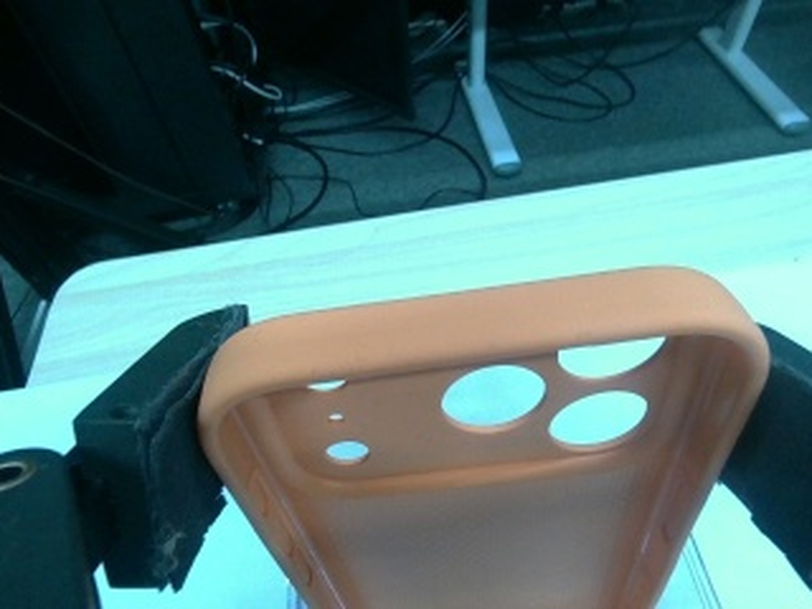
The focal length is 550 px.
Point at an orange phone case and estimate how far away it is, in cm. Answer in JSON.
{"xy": [419, 503], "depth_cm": 9.2}
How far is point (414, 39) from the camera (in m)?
1.724
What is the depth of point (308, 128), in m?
1.518
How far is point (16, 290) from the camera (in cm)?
117.1
